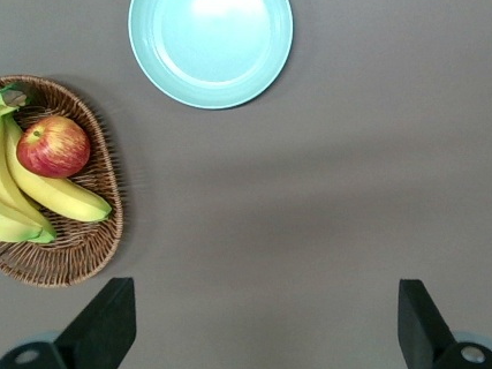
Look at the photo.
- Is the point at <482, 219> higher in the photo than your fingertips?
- yes
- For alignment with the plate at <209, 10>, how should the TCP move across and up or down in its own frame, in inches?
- left by 3.9 inches; up by 6.3 inches
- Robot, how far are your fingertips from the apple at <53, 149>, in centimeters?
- ~44.4 centimeters
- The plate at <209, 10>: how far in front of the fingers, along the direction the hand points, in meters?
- ~0.402 meters
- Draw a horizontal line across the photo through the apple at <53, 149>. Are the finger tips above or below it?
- below
